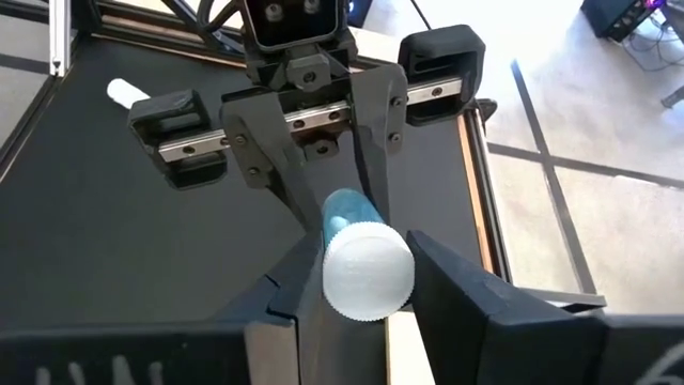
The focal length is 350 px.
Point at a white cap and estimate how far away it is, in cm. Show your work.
Location: (368, 270)
Edge pixels: (368, 222), (368, 320)
Size in the image = 320 - 222 = 98 px
Real size ≈ 2.8 cm
Depth = focal length × real size / size in the image = 350 × 2.8 / 98 = 10.0 cm
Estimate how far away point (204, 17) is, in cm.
60.9
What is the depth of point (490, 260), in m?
0.57
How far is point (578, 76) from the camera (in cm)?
254.8
